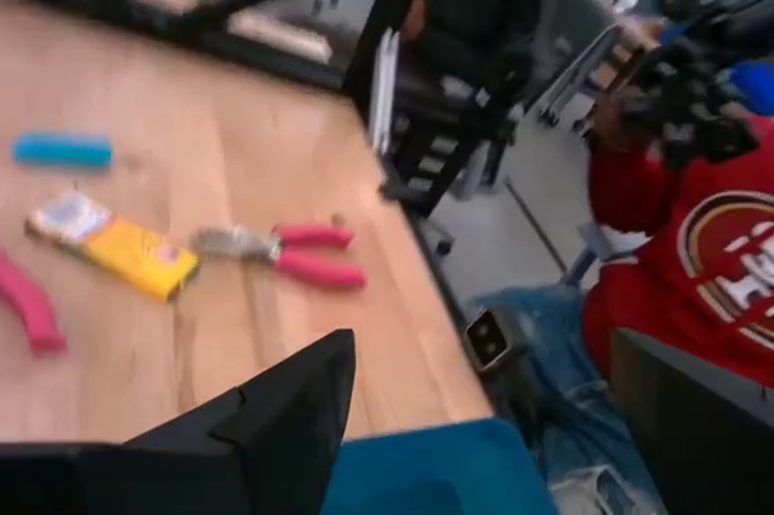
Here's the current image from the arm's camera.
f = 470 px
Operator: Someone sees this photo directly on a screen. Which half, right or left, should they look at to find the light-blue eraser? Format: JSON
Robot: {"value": "left"}
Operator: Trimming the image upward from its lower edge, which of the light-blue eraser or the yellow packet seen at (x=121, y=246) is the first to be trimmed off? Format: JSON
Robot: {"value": "the yellow packet"}
